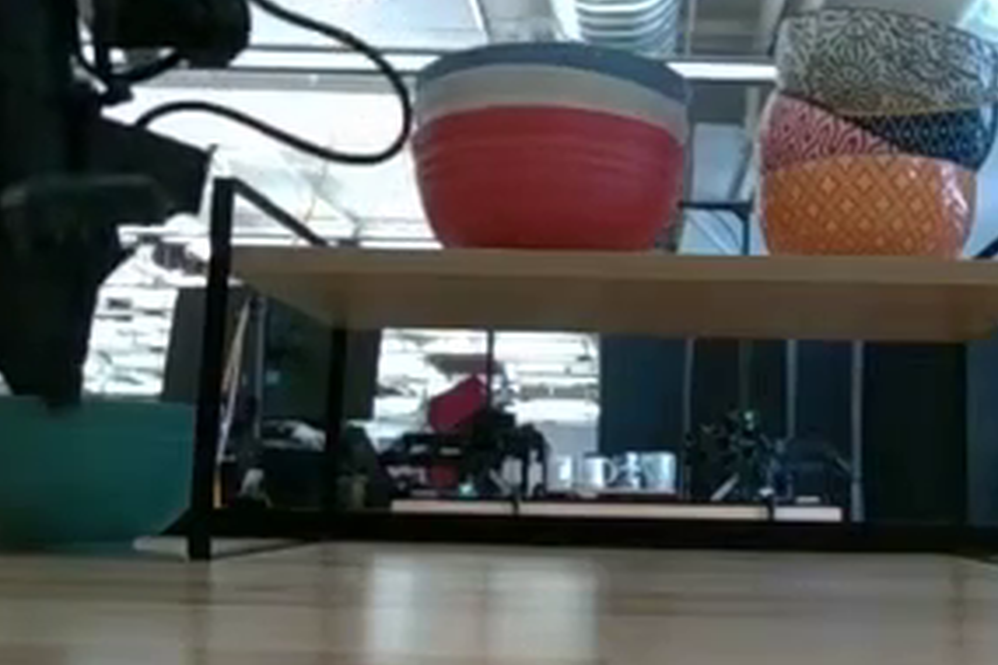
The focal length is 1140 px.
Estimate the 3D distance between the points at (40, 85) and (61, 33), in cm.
3.0
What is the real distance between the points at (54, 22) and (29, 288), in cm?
12.0
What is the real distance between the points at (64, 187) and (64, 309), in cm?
7.9
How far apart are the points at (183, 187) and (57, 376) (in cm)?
10.7
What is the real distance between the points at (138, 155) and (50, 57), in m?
0.054
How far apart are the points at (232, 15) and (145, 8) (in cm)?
4.0
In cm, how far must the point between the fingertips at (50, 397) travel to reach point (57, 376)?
2.9
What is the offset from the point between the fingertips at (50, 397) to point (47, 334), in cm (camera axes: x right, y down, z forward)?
1.5, -2.8, -3.1
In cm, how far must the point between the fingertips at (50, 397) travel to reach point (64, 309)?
5.1
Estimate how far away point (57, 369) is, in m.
0.506
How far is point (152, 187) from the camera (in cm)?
46.8
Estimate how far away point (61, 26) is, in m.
0.510
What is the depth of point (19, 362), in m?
0.537
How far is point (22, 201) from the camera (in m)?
0.436
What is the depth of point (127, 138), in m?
0.527
